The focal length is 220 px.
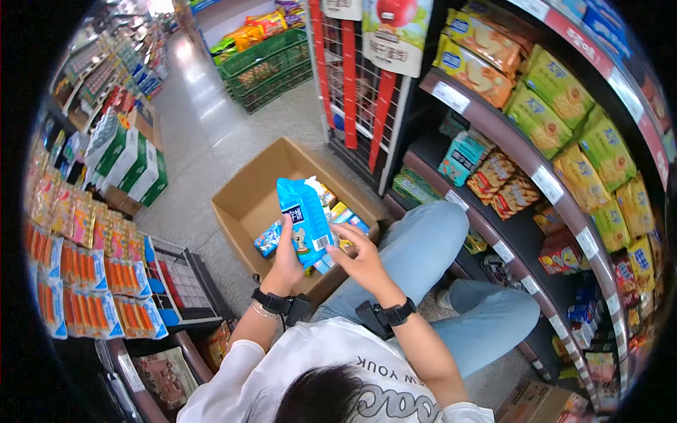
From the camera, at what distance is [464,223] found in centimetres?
49.6

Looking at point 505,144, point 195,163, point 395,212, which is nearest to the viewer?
point 505,144

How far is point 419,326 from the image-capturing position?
0.314m

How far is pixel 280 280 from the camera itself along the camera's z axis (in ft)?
1.173

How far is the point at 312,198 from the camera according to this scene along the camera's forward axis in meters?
0.379

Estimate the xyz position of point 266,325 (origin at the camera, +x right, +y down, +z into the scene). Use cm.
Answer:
(-15.7, 20.4, 33.0)

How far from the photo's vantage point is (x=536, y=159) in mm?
311

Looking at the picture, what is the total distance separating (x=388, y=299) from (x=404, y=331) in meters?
0.070

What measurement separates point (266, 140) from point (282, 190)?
1045 mm

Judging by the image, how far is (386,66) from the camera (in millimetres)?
368

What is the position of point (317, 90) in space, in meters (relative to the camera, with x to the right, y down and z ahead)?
(-0.142, -0.476, 0.751)

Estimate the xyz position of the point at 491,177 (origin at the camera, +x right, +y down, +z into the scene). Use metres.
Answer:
(0.382, -0.094, 0.513)

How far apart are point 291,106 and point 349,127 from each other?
78.4 centimetres

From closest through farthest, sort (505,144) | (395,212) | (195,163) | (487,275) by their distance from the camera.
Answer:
(505,144) < (487,275) < (395,212) < (195,163)

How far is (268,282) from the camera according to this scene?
0.357m

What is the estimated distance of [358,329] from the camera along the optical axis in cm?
34.2

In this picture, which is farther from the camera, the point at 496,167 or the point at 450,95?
the point at 496,167

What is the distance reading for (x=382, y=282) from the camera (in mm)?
337

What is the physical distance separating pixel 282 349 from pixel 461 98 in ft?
1.894

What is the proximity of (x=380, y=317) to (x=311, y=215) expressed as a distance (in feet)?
0.704

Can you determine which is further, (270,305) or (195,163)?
(195,163)

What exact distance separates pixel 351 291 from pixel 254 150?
1.108 meters

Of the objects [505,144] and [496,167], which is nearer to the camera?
[505,144]
